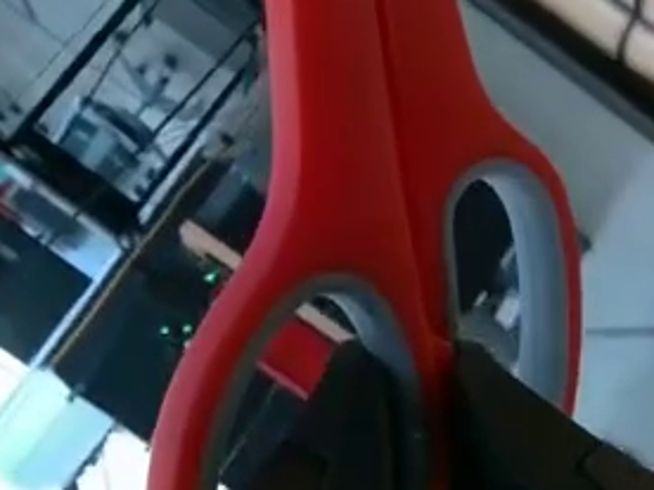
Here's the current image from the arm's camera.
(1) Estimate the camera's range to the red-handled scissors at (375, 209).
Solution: Roughly 0.09 m
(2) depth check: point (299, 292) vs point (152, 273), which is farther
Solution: Point (152, 273)
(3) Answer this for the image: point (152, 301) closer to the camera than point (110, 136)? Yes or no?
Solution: Yes
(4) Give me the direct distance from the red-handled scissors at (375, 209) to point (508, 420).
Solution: Roughly 0.03 m
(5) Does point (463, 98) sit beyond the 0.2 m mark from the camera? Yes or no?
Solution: No
